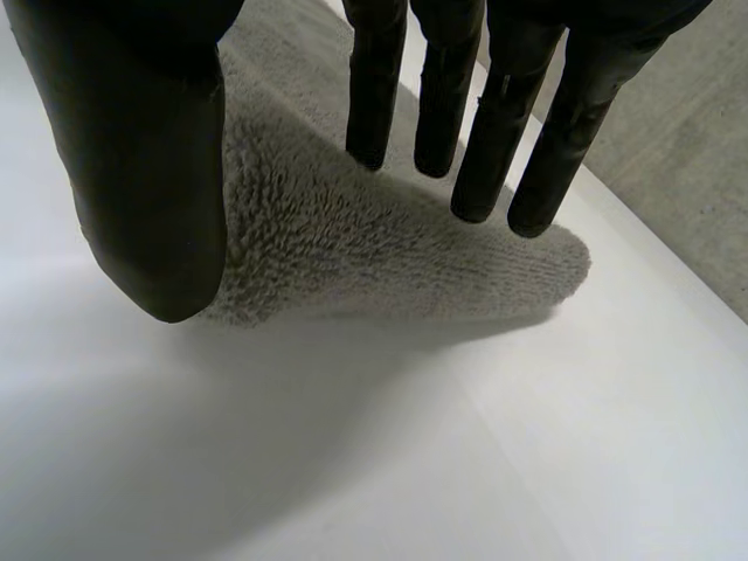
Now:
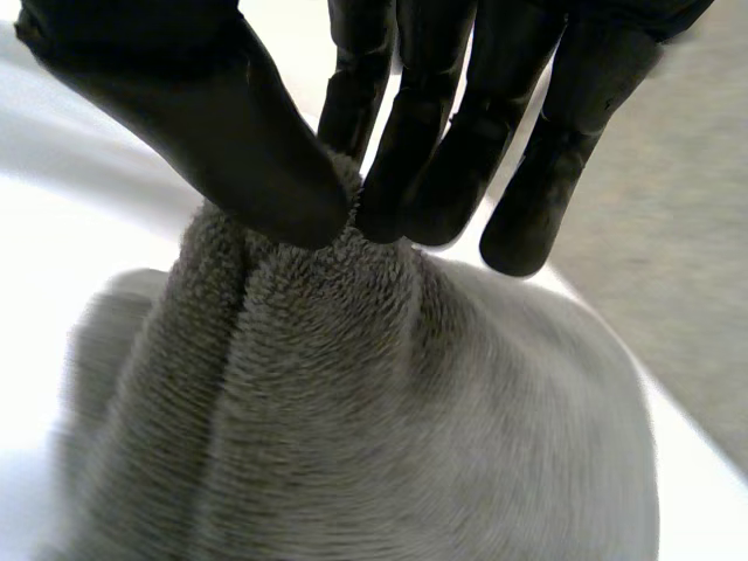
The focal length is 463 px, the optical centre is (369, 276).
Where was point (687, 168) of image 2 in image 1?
out of view
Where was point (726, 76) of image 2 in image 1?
out of view
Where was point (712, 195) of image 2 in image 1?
out of view
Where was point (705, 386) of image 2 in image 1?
[650, 150]
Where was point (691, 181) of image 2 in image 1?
out of view
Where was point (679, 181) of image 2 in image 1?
out of view
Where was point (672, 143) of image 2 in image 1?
out of view
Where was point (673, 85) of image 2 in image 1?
out of view
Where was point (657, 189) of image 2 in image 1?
out of view
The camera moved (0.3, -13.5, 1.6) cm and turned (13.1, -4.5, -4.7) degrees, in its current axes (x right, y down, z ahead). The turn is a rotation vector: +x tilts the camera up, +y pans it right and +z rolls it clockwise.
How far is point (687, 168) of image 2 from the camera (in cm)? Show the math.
In image 1: out of view, so can't triangulate
Depth by eye ≈ 62.2 cm
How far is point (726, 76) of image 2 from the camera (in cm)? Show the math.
In image 1: out of view, so can't triangulate
Depth by eye ≈ 60.1 cm
